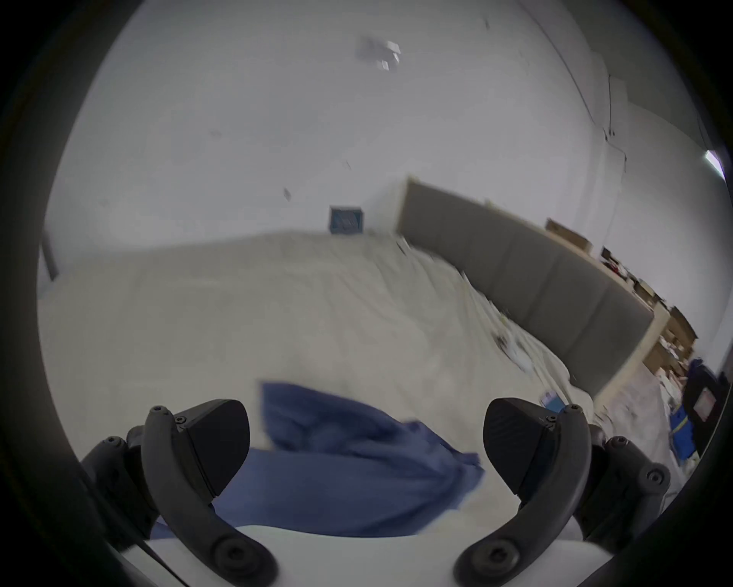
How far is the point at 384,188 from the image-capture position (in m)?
1.039

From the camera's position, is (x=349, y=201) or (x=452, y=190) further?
(x=452, y=190)

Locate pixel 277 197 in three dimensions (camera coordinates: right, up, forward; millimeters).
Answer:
(-399, 430, 849)

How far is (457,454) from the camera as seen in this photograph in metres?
0.264

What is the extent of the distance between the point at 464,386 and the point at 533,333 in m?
0.303

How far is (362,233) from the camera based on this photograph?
1.036m

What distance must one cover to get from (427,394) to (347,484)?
21.7cm

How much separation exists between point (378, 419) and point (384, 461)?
0.209ft

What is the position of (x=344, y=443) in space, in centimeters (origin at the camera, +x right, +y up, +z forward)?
(-3.3, -20.9, 25.6)

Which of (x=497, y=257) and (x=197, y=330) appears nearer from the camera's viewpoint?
(x=197, y=330)

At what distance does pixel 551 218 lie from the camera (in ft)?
6.506

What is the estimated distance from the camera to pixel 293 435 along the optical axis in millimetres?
256

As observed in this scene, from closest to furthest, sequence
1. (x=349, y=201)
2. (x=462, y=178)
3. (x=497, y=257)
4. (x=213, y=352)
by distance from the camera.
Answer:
1. (x=213, y=352)
2. (x=497, y=257)
3. (x=349, y=201)
4. (x=462, y=178)

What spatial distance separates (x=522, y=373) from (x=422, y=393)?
28.4cm

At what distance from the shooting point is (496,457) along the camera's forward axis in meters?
0.058

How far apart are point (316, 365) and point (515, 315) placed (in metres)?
0.563

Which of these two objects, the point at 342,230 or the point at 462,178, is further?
the point at 462,178

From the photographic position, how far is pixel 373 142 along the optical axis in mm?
873

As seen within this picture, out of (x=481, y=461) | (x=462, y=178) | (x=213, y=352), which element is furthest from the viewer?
(x=462, y=178)

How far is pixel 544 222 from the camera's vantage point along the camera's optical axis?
194.8cm

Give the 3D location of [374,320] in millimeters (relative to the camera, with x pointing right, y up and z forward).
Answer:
(16, -61, 502)

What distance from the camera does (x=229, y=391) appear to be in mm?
289

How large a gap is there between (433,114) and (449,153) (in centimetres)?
26.2
